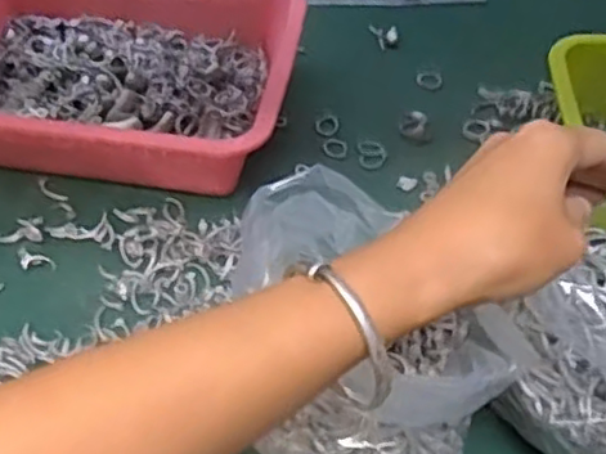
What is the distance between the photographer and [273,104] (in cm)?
59.4

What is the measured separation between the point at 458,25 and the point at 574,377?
0.453 meters

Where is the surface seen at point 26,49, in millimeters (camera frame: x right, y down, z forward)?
(-232, -149, 679)

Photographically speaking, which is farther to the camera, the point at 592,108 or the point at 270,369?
the point at 592,108

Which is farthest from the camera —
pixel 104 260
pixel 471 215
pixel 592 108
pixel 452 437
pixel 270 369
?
pixel 592 108

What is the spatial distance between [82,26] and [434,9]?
0.335 m

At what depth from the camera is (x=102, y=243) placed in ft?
1.957

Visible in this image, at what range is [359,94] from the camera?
0.719 m

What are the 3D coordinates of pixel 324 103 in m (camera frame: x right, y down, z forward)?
(0.018, -0.106, 0.708)

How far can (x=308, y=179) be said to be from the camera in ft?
1.473

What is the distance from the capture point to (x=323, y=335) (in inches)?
10.75

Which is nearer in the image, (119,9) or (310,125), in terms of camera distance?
(310,125)

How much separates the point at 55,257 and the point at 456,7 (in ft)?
1.505

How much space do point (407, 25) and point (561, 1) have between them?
0.536 feet

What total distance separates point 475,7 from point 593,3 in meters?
0.123

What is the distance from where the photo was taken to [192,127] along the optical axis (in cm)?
64.2

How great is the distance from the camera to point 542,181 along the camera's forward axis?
30.7 centimetres

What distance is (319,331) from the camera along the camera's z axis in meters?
0.273

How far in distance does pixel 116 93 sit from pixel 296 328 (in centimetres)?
41.2

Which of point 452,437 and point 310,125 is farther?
point 310,125

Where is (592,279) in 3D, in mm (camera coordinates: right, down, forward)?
(147, 27, 427)

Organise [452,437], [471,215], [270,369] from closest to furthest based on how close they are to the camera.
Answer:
[270,369], [471,215], [452,437]

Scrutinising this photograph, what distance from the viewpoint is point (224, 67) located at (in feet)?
2.256
